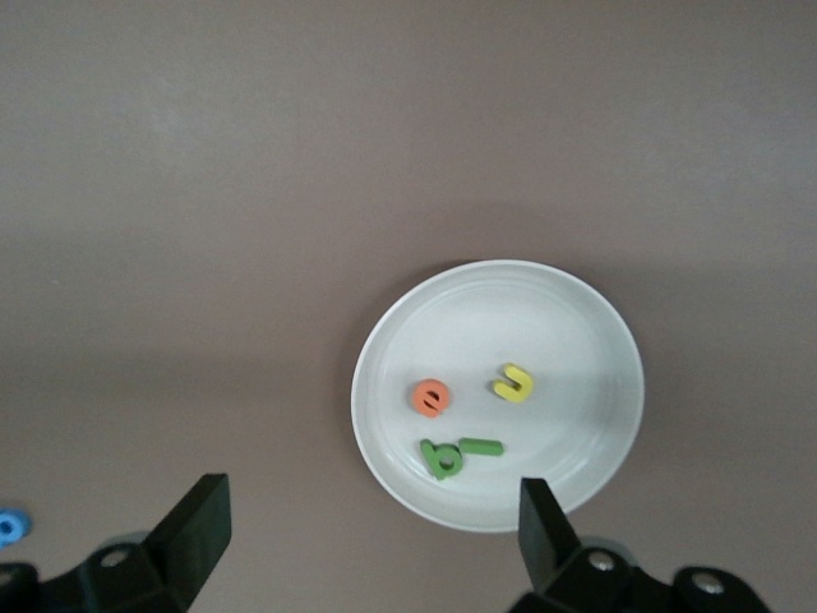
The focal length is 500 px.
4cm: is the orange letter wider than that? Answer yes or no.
No.
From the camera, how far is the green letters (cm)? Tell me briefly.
The depth of the green letters is 35.9cm.
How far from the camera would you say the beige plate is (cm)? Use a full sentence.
From the look of it, the beige plate is 34.7cm from the camera.
